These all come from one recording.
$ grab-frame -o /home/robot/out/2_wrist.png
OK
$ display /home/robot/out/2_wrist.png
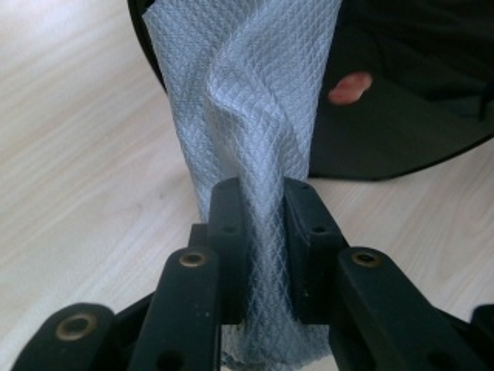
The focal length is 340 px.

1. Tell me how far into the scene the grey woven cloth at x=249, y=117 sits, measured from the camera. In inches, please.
3.8
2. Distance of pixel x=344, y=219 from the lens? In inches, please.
8.7
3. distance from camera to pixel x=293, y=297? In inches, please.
3.3
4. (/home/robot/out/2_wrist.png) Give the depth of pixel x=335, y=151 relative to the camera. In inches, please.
8.0
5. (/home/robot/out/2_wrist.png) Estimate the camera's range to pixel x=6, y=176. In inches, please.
7.7
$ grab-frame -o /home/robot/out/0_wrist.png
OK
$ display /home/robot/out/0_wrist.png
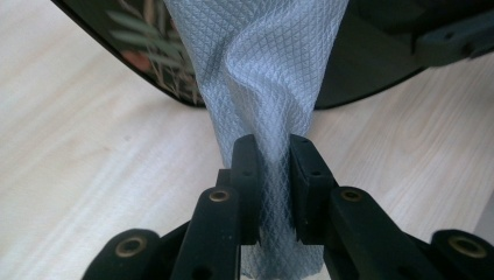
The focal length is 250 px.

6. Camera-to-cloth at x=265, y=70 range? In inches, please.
3.5
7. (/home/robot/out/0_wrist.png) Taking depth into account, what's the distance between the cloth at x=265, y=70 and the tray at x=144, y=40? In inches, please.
2.5
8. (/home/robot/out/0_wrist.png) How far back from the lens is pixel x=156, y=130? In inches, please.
6.9
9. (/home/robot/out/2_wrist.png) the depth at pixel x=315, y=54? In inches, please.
4.5
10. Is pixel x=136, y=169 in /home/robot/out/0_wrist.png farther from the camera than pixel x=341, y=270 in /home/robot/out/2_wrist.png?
yes
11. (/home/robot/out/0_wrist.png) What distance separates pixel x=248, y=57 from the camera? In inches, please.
3.5
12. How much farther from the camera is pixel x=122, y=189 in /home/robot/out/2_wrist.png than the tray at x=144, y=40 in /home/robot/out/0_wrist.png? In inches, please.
3.4
